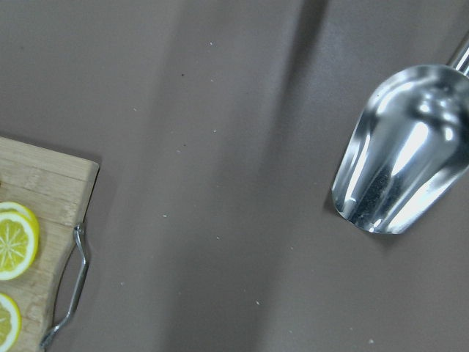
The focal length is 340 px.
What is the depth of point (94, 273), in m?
0.329
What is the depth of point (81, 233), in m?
0.329
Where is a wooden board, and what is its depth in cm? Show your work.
Location: (49, 181)
Edge pixels: (49, 150), (49, 327)
Apparent span = 327 − 150 = 177 px
Physical span ≈ 16.9 cm
Distance from the camera = focal length × physical span / apparent span = 340 × 16.9 / 177 = 32.5 cm
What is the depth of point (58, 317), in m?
0.326
